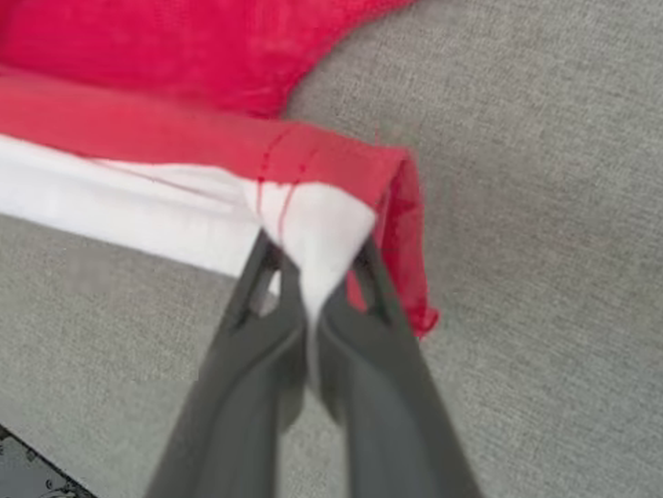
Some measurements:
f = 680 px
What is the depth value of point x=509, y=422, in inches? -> 9.2 in
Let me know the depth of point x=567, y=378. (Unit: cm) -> 22.6 cm
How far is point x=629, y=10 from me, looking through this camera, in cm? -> 21.2 cm
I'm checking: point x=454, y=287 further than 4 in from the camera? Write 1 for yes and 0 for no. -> 1
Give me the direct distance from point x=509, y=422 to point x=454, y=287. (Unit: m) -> 0.046 m
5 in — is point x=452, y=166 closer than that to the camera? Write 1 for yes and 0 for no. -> 0
